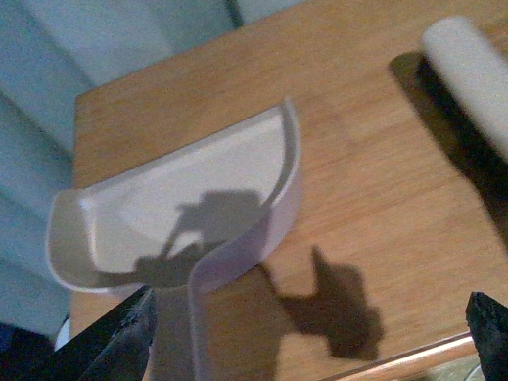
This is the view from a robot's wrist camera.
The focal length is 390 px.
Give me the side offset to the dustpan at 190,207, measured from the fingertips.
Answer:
left 8.3 centimetres
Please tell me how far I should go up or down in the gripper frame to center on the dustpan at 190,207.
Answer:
down 8.8 centimetres
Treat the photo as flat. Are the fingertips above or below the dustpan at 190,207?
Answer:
below
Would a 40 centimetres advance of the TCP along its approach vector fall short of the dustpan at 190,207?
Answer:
no
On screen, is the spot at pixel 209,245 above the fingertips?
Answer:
yes
